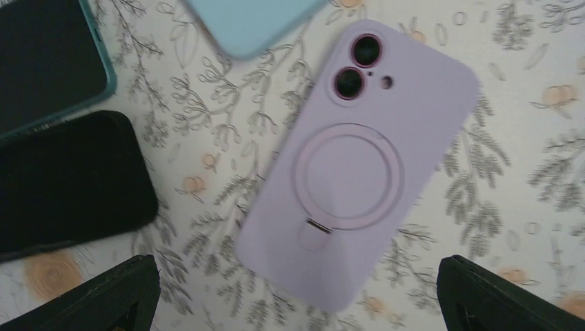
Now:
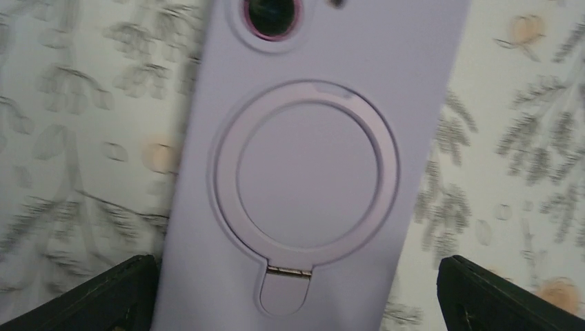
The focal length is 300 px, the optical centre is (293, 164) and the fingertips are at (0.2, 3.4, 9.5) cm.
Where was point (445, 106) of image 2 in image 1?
[483, 145]
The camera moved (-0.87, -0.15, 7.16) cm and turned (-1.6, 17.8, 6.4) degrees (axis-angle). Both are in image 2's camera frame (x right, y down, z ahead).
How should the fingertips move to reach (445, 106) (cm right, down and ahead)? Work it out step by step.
Match in image 1: (483, 145)
Lens distortion: small
Corrected for the turn = (483, 145) rotated by (1.6, -17.8, -6.4) degrees = (368, 126)
Parallax in x = 368 − 445 = -77 px
Pixels from centre = 368 − 293 = 75 px
Depth = (focal length × move right − pixels from centre × move ahead) / parallax = (300 × (-0.87) − 75 × 7.16) / (-77) = (-261 − 537) / (-77) = -798 / (-77) = 10.4 cm
Right of the camera = (x − centre x) × depth / focal length = (445 − 293) × 10.4 / 300 = 5.3 cm
Down from the camera = (y − centre y) × depth / focal length = (106 − 164) × 10.4 / 300 = -2.0 cm
Offset = (right, down, depth) − fingertips = (5.3, -2.0, 10.4) − (0.2, 3.4, 9.5) = (5.1, -5.4, 0.9) cm
Would closing now pinch that exact spot? no
